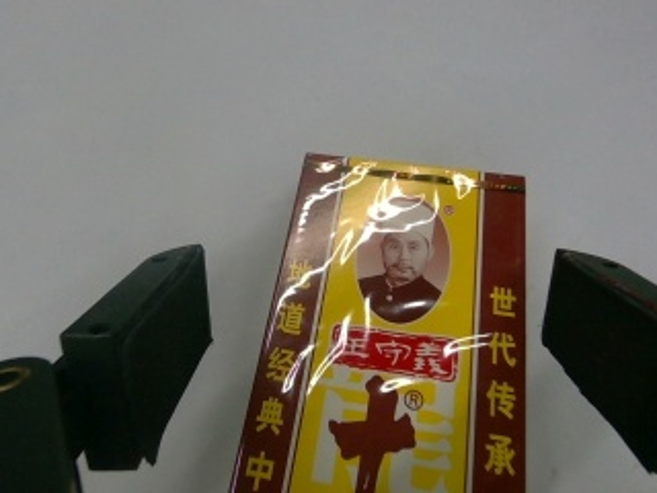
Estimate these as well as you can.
The camera's distance to the surface at x=25, y=46 comes out to 18.1 cm.
The camera's distance to the surface at x=81, y=327 comes out to 6.4 cm.
The camera's distance to the surface at x=426, y=124 comes out to 15.3 cm.
The camera's distance to the surface at x=495, y=21 comes out to 17.0 cm.
The camera's distance to the surface at x=477, y=212 comes out to 11.1 cm.
The camera's distance to the surface at x=483, y=319 comes out to 10.0 cm.
